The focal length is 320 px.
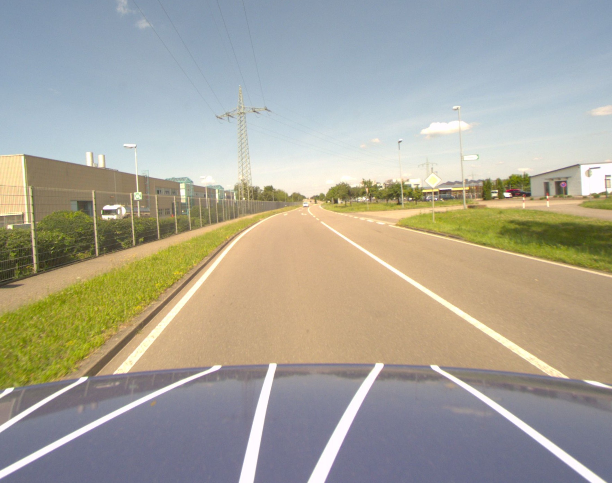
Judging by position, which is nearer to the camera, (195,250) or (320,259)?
(320,259)

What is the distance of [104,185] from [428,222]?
54000mm

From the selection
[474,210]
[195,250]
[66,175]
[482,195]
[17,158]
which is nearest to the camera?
[195,250]

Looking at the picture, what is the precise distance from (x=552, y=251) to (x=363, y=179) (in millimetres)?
70701

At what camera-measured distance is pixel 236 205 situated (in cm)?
3497

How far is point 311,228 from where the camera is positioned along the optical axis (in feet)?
65.8

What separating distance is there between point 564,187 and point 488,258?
56.8 metres

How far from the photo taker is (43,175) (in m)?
37.6

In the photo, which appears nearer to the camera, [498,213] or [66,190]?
[498,213]

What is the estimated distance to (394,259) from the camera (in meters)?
9.26

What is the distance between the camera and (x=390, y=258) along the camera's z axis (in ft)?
30.9

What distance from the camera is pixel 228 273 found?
760 cm

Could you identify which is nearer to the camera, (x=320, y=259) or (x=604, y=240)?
(x=320, y=259)

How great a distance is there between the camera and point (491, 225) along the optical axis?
52.5 feet

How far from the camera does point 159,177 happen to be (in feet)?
243

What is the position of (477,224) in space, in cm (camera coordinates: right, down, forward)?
(851, -93, 1691)

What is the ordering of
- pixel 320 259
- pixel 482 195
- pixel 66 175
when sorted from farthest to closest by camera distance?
pixel 482 195
pixel 66 175
pixel 320 259

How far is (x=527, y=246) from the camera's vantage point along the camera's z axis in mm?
9913

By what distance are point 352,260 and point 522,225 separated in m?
9.77

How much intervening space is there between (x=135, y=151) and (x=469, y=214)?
79.8 ft

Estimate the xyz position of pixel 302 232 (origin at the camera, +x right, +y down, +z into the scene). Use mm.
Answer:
(-277, -485, 17237)

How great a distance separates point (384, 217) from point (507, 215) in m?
10.1

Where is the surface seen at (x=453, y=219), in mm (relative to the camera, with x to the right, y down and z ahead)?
(8852, -1453, 20212)
